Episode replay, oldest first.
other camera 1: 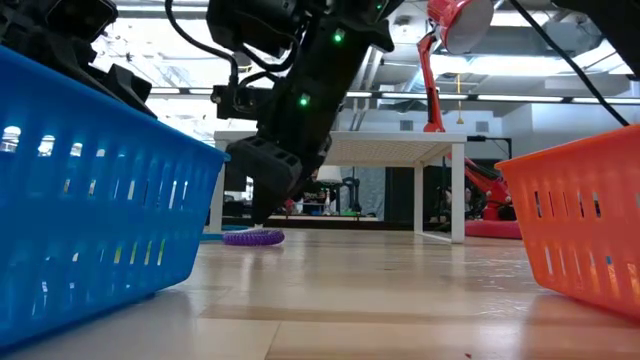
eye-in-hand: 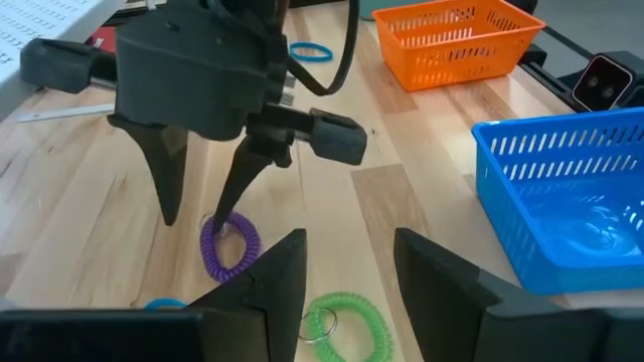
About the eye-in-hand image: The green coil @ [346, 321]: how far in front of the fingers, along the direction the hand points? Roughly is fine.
roughly 2 inches
